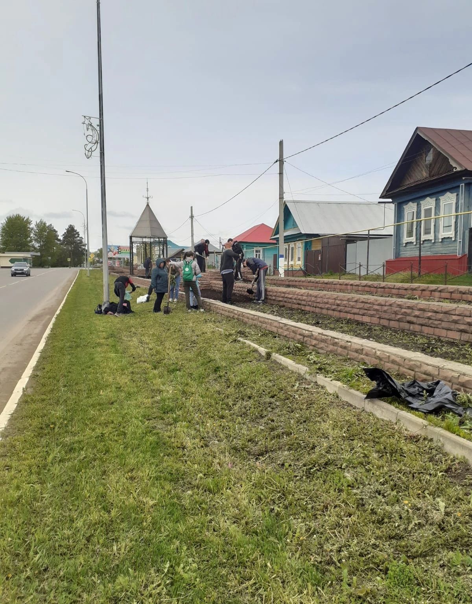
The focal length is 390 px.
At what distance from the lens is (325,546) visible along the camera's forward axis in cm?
221

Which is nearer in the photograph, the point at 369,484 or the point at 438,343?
the point at 369,484

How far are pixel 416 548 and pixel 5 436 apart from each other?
348cm

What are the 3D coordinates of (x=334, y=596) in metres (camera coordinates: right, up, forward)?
(0.48, -1.42, 1.90)

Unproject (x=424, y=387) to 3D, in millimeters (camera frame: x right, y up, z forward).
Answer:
(1666, -756, 3463)

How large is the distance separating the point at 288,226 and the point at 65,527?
32.0 m

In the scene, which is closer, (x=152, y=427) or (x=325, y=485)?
(x=325, y=485)

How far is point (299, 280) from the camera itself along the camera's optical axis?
12.2 m

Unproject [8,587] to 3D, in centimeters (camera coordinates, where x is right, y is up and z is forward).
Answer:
(-115, -144, 198)

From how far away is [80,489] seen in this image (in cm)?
278

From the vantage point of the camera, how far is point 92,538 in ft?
7.55

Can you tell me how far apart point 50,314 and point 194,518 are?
11.6 meters

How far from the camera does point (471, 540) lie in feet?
6.84

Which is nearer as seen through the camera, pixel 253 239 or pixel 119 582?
pixel 119 582

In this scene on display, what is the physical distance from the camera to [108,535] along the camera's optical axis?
233cm

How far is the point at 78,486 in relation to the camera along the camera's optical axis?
2809 mm

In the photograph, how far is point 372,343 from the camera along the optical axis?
15.8ft

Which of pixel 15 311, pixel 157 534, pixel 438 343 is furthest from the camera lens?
pixel 15 311

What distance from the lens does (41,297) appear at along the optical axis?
18422 mm

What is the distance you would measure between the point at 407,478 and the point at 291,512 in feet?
2.64

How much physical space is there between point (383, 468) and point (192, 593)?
4.89ft

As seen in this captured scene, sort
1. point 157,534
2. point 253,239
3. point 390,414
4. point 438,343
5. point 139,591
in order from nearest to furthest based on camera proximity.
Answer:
point 139,591
point 157,534
point 390,414
point 438,343
point 253,239

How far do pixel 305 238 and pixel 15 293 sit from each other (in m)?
19.3
